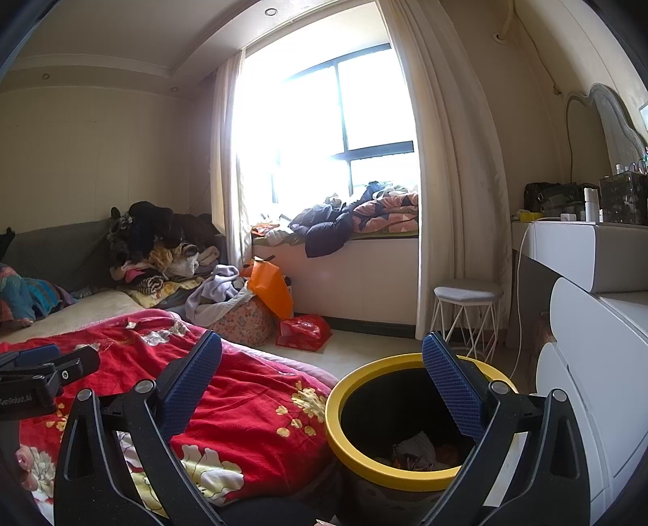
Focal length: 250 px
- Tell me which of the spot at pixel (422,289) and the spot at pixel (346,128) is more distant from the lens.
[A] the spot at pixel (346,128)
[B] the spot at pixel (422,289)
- A
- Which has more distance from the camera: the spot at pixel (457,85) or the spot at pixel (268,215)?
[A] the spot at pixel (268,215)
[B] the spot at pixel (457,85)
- A
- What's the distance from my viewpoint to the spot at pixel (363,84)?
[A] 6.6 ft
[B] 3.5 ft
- A
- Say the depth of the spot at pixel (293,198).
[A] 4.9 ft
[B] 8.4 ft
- B
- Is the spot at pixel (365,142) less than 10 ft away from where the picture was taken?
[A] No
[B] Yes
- B
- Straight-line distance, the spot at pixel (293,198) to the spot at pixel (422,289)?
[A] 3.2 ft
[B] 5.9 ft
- B
